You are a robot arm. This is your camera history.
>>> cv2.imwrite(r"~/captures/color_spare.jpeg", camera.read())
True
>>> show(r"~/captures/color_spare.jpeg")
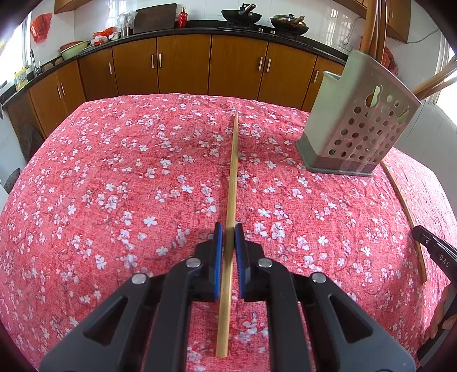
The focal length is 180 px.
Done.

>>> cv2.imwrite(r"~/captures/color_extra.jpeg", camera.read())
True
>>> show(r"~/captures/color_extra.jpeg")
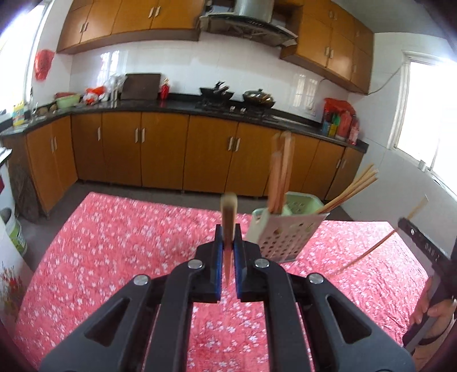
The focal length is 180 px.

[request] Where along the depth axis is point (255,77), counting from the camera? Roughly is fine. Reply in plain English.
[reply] The depth at point (255,77) is 162 cm.
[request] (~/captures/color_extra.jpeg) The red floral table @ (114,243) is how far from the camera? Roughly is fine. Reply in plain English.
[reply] The red floral table @ (114,243) sits 30 cm from the camera.
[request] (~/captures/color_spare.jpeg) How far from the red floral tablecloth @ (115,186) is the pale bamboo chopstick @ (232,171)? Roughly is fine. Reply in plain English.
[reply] The distance from the pale bamboo chopstick @ (232,171) to the red floral tablecloth @ (115,186) is 12 cm.
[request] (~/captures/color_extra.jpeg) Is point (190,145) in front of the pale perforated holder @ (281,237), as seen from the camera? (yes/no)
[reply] no
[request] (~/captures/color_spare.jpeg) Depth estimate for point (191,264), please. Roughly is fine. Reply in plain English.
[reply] As far as I can tell, point (191,264) is 7 cm from the camera.
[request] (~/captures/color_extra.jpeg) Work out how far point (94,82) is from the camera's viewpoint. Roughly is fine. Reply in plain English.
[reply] The depth of point (94,82) is 133 cm.
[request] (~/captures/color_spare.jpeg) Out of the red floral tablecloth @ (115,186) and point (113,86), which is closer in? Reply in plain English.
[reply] Of the red floral tablecloth @ (115,186) and point (113,86), the shallower in depth is the red floral tablecloth @ (115,186).
